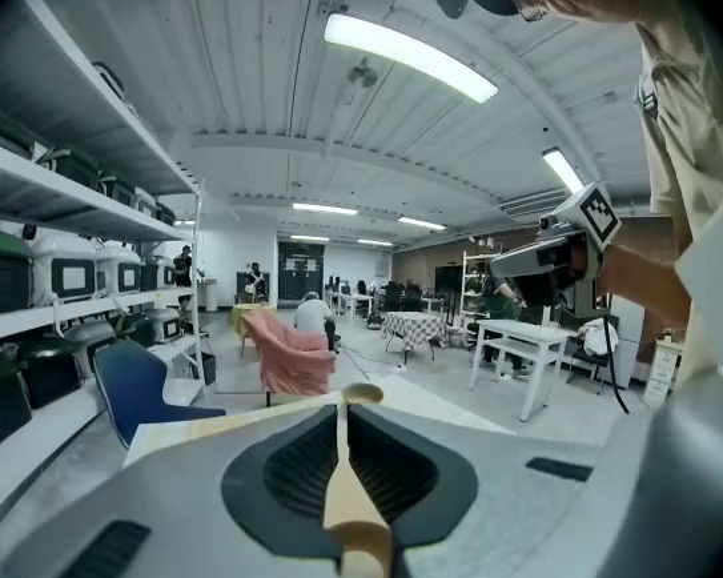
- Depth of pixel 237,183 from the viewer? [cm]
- Depth: 317.5 cm.
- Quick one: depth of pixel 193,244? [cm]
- I'd estimate 136.1 cm.
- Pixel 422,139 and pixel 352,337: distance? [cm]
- ~349.8 cm
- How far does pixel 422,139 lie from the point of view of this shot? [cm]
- Estimated at 220.2 cm.
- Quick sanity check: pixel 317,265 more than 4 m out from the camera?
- yes
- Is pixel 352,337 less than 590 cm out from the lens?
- yes
